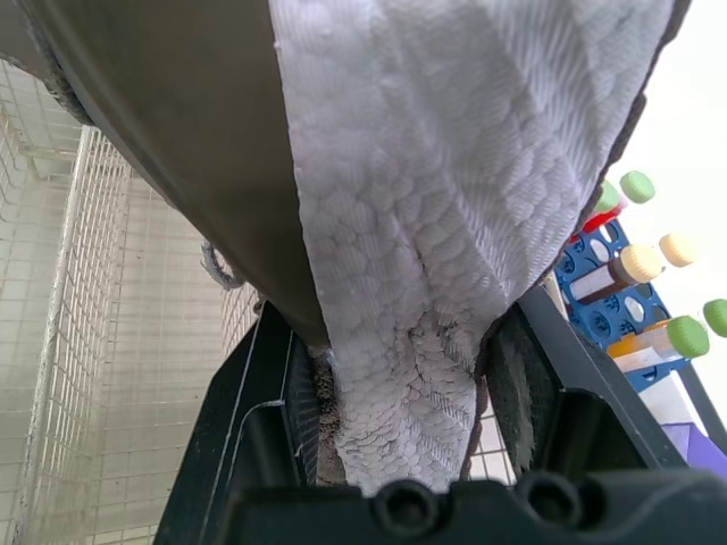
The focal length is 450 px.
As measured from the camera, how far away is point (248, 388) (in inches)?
2.50

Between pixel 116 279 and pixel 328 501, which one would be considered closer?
pixel 328 501

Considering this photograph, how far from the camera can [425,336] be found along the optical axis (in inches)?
3.03

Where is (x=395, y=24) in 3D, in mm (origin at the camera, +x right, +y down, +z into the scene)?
(4, -31, 57)

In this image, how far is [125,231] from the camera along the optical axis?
1.088 ft

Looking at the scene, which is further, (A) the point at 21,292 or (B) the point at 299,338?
(A) the point at 21,292

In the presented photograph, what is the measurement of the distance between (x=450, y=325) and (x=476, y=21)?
45mm

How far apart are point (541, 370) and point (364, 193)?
0.037 metres

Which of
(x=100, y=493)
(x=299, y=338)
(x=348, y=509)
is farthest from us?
(x=100, y=493)

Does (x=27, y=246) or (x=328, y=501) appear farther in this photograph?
(x=27, y=246)

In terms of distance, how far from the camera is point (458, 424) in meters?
0.096

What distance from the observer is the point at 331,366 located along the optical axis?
7.9 cm

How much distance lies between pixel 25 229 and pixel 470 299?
1.126 ft

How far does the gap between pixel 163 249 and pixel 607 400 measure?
0.334m

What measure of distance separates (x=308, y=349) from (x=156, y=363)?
262 millimetres

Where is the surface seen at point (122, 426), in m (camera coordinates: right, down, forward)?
(-0.152, 0.099, 0.277)

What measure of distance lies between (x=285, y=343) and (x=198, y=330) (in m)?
0.273

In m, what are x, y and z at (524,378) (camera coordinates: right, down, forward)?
(0.026, 0.018, 0.072)

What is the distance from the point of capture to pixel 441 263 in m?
0.063

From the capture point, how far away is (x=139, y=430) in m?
0.280

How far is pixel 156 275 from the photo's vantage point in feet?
1.070

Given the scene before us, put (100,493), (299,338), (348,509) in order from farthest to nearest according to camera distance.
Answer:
(100,493), (299,338), (348,509)

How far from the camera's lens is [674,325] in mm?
359
